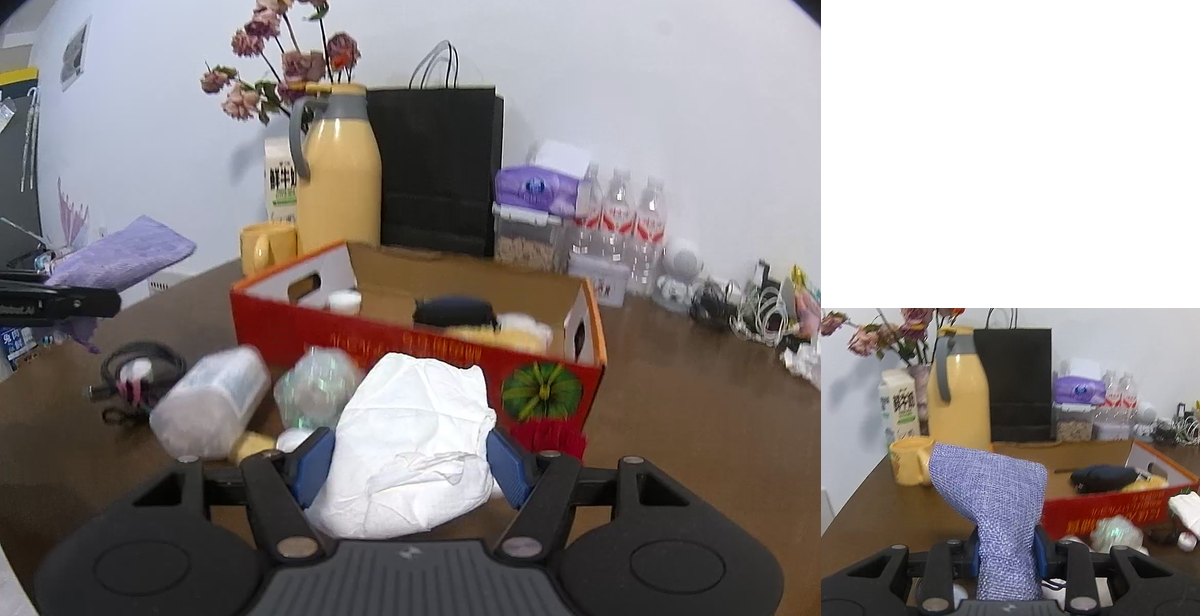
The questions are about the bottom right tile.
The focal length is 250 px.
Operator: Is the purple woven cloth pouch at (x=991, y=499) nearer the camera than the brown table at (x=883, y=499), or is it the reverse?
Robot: The purple woven cloth pouch.
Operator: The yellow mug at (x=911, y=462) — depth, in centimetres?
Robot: About 46.3 cm.
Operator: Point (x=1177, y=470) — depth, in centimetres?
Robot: About 37.9 cm.
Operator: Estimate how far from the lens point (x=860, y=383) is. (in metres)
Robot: About 0.671 m.
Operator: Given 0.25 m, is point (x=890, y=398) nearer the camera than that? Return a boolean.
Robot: False
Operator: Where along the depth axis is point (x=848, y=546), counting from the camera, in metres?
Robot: About 0.299 m.
